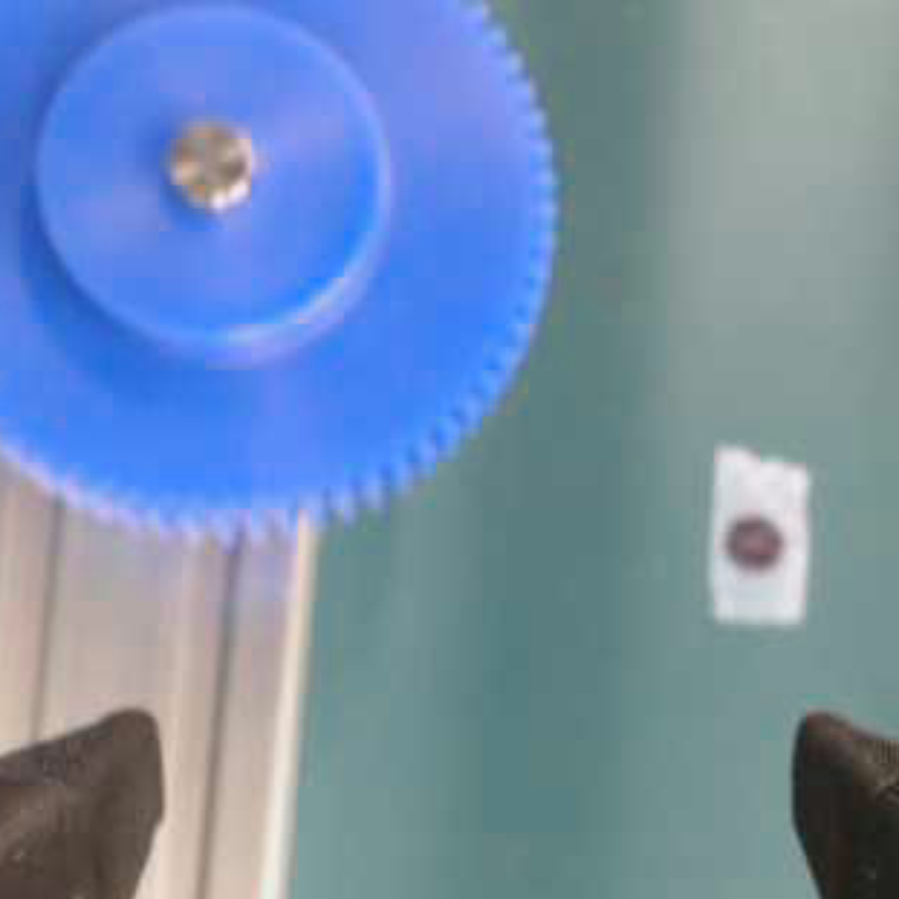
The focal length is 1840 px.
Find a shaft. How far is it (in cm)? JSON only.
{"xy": [206, 163], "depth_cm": 25.4}
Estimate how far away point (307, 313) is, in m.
0.257
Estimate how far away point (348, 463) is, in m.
0.264
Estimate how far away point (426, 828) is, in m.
0.315
